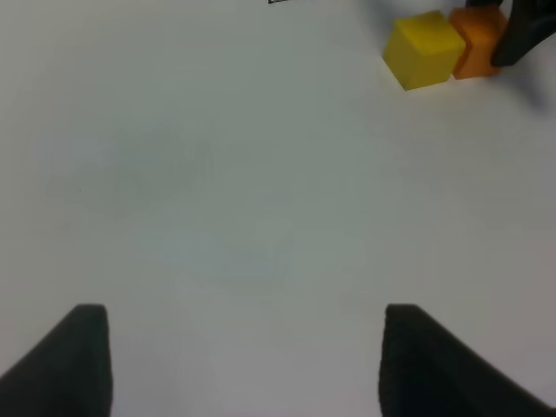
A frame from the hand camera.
Input: Looking at the gripper, is the matte orange cube near (479, 25) off to its left or its right?
Output: Right.
Input: How far do the fingertips need to slide left or right to match up with the yellow cube near (425, 48)?
Output: Right 0.137 m.
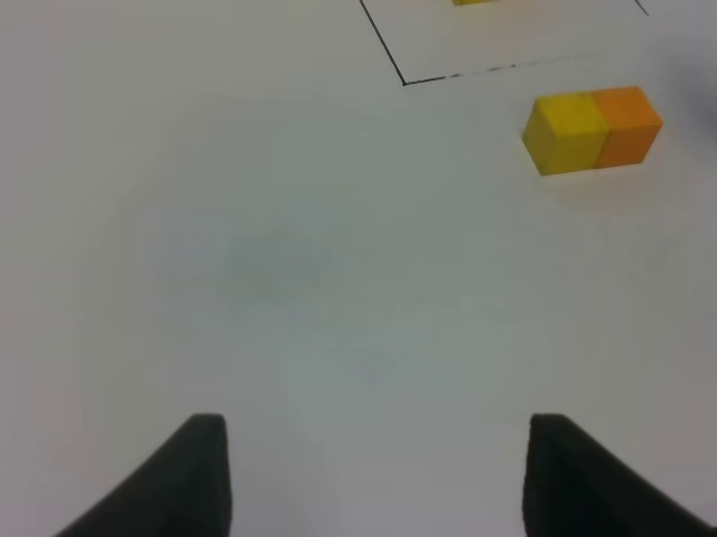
Input: Looking at the gripper, is the matte orange cube near (631, 116) off to its left or its right?
Output: Right.
Input: How far do the fingertips need to slide left or right to match up with the yellow cube near (566, 131)?
Output: Right 0.132 m.
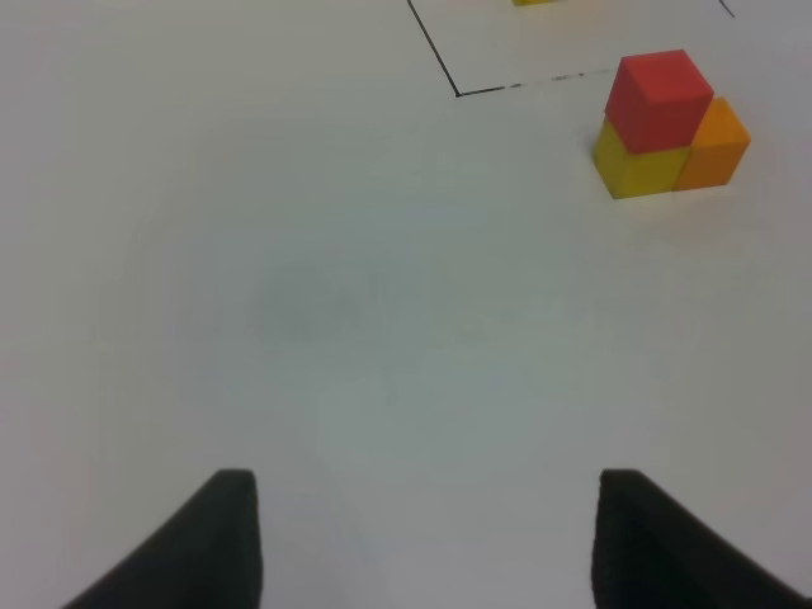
Input: Looking at the gripper, is the yellow block near (652, 171) off to its left or its right?
Output: Right.
Input: How far do the fingertips need to slide left or right to match up with the matte orange cube near (720, 142)?
Output: Right 0.177 m.
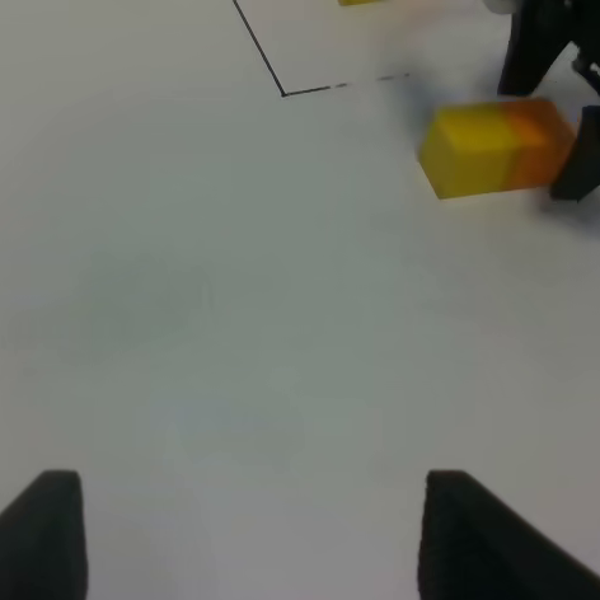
Input: Looking at the gripper, is the yellow block near (509, 145) off to its left or its right?
Output: Right.
